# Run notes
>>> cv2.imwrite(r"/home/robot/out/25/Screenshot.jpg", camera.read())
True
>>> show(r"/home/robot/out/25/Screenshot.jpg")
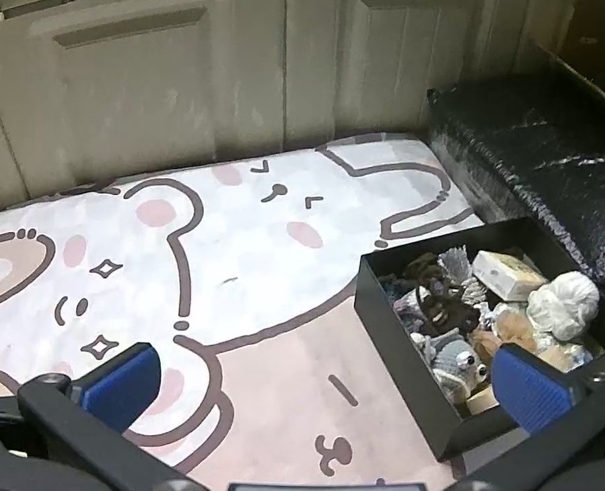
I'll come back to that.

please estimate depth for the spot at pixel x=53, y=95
50 cm
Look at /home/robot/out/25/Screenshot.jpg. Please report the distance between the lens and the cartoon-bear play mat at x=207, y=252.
52 cm
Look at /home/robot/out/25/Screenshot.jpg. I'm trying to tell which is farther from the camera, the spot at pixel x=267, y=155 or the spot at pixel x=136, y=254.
The spot at pixel x=267, y=155
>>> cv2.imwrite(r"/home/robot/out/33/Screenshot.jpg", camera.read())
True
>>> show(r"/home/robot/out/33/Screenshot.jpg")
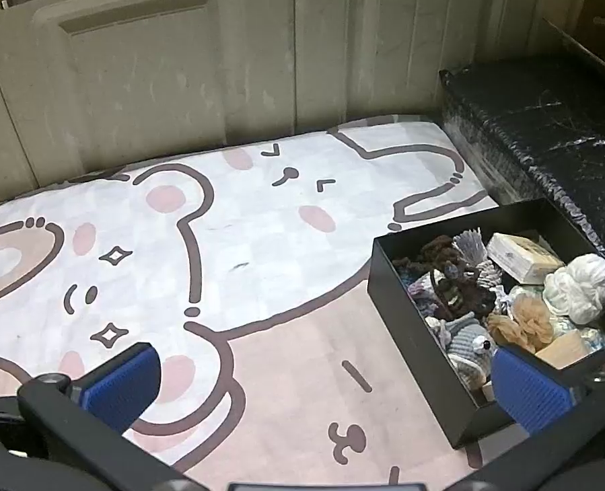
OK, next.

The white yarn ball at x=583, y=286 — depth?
39 cm
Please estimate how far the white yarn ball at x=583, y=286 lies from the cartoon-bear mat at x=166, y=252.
40 cm
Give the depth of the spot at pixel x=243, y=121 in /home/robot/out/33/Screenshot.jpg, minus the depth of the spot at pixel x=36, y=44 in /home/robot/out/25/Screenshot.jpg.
16 cm
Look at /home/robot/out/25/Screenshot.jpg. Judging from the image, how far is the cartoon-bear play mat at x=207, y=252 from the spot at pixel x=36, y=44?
30 cm
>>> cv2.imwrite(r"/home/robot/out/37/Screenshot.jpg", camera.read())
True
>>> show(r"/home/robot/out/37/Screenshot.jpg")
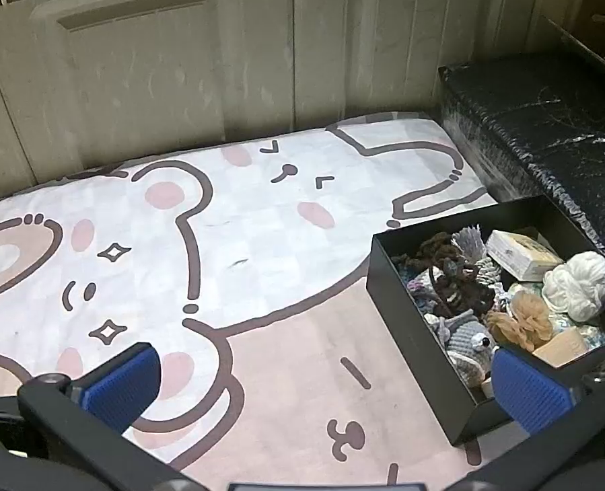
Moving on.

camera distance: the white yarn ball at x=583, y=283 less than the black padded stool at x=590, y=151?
Yes
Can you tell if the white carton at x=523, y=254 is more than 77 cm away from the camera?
No
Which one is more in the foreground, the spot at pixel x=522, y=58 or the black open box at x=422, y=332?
The black open box at x=422, y=332
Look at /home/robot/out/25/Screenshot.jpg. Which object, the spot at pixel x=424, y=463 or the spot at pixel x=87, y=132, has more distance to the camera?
The spot at pixel x=87, y=132
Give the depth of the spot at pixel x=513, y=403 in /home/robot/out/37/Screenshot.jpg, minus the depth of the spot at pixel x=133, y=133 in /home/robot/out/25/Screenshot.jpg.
-46 cm
